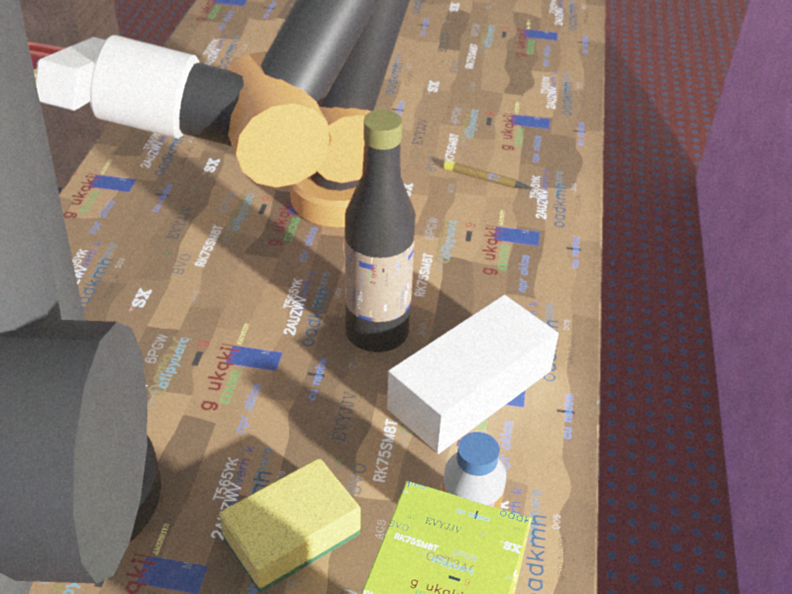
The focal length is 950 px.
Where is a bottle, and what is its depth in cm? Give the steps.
Position in the image: (379, 242)
Edge pixels: (345, 231), (414, 231)
Span in the image = 414 − 345 = 69 px
Physical span ≈ 5.8 cm
Distance from the camera = focal length × physical span / span in the image = 950 × 5.8 / 69 = 79.9 cm
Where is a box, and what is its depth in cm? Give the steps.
Position in the image: (470, 372)
Edge pixels: (400, 421), (537, 320)
Span in the image = √((537 − 400)² + (421 − 320)²) = 170 px
Physical span ≈ 15.1 cm
Distance from the camera = focal length × physical span / span in the image = 950 × 15.1 / 170 = 84.4 cm
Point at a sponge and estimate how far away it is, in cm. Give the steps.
Position in the image: (290, 524)
Edge pixels: (235, 556), (345, 489)
Span in the image = √((345 − 235)² + (556 − 489)²) = 129 px
Physical span ≈ 9.4 cm
Distance from the camera = focal length × physical span / span in the image = 950 × 9.4 / 129 = 69.2 cm
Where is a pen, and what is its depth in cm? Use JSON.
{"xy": [485, 175], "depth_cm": 106.8}
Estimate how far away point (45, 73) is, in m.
0.73
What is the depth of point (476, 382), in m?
0.79
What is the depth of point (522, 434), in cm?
81.3
